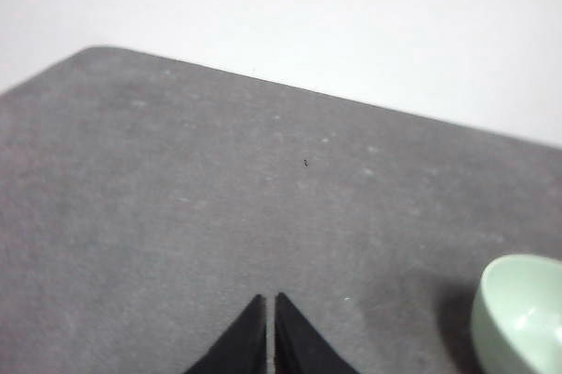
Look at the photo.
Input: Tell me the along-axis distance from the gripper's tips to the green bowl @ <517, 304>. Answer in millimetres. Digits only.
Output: 154
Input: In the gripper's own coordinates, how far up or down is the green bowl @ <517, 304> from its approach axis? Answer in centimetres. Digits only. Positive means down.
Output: 10.2
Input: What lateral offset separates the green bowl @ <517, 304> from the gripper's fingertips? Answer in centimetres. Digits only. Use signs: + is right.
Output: 17.5
